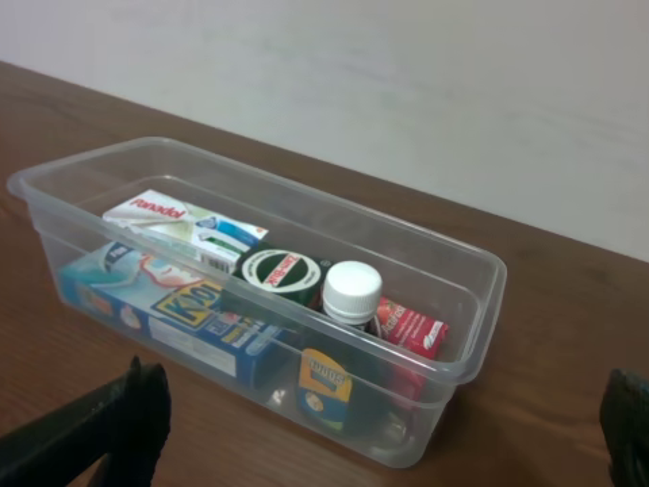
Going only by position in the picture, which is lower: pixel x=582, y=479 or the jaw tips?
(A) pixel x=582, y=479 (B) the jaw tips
(A) pixel x=582, y=479
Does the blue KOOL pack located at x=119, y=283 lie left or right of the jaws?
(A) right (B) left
(B) left
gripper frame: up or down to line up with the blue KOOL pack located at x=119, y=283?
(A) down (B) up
(A) down
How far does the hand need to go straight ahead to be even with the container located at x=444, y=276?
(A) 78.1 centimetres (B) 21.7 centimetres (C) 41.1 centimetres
(B) 21.7 centimetres
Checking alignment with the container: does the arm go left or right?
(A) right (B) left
(A) right
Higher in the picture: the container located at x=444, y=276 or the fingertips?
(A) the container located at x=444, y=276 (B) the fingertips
(A) the container located at x=444, y=276
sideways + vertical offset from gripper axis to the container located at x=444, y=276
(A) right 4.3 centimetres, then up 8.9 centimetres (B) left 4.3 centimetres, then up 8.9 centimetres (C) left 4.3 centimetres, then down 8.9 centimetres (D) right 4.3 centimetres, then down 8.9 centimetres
(D) right 4.3 centimetres, then down 8.9 centimetres
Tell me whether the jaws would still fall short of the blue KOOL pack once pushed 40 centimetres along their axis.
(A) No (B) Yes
(A) No
